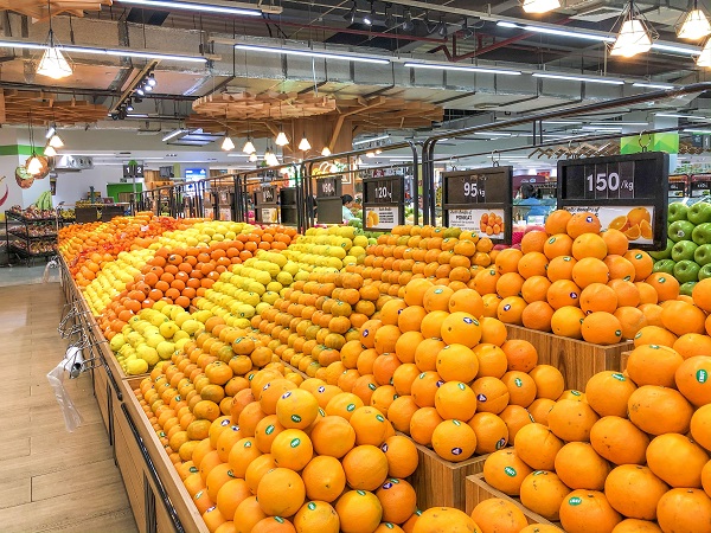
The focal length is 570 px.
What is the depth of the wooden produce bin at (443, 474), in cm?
164.6
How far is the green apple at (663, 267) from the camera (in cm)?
341.4
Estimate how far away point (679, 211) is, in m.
3.595
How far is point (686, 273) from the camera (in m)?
3.303
